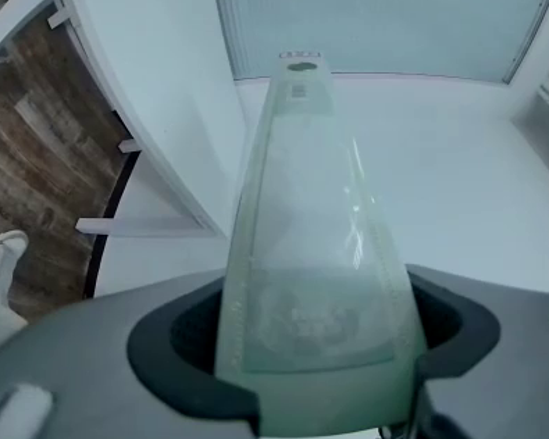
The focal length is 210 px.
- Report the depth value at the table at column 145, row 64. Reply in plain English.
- Relative to the camera, the table at column 145, row 64 sits at a depth of 30 cm.
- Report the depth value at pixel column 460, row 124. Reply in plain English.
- Relative to the camera, pixel column 460, row 124 sits at a depth of 83 cm.
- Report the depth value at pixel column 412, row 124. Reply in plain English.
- Relative to the camera, pixel column 412, row 124 sits at a depth of 89 cm.
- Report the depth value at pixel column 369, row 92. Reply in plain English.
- Relative to the camera, pixel column 369, row 92 sits at a depth of 80 cm.
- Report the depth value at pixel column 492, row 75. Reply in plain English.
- Relative to the camera, pixel column 492, row 75 sits at a depth of 57 cm.
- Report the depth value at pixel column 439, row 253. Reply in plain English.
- Relative to the camera, pixel column 439, row 253 sits at a depth of 64 cm.
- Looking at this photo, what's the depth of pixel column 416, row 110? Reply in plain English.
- Measured from the camera, pixel column 416, row 110 is 85 cm away.
